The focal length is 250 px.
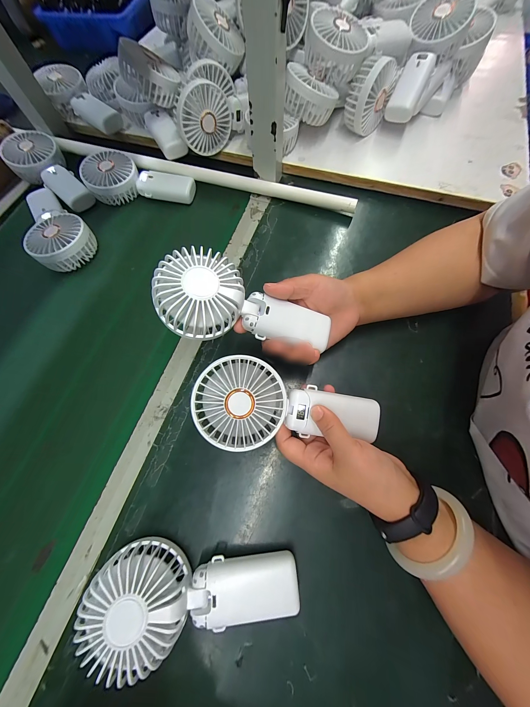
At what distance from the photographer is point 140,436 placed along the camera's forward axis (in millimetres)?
296

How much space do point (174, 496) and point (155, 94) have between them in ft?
1.893

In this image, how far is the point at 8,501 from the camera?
11.46 inches

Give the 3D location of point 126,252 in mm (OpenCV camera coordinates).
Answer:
(-226, -166, 404)

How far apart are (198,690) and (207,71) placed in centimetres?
74.4

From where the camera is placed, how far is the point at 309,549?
25.3 centimetres

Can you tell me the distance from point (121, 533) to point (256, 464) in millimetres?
153

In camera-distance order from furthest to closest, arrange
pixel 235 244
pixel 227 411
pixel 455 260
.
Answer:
pixel 235 244, pixel 455 260, pixel 227 411

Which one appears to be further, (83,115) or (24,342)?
(83,115)

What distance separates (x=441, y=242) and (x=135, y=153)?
51.4 cm

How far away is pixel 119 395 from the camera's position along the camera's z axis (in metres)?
0.329

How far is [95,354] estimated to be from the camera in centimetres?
35.2

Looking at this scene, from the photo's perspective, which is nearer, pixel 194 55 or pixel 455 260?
pixel 455 260

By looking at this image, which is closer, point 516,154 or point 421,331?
point 421,331

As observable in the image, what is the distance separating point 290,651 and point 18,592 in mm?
281

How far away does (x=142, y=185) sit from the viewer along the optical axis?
1.352 ft

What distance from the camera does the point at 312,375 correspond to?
31.5cm

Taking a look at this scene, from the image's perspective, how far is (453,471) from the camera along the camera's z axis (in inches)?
11.00

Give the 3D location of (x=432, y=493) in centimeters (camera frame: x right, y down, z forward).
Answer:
(14.5, 12.1, 21.4)

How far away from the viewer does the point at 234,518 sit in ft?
0.858

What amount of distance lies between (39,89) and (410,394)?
2.502ft

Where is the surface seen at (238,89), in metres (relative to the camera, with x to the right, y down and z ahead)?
(-0.043, -0.432, 0.403)

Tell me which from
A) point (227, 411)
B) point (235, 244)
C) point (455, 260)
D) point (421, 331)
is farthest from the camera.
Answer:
point (235, 244)
